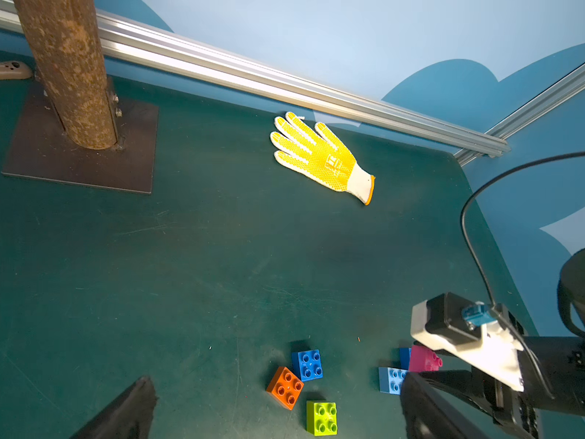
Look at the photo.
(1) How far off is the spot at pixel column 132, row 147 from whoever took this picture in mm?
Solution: 320 millimeters.
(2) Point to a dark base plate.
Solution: column 79, row 160
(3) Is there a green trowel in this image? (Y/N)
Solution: N.
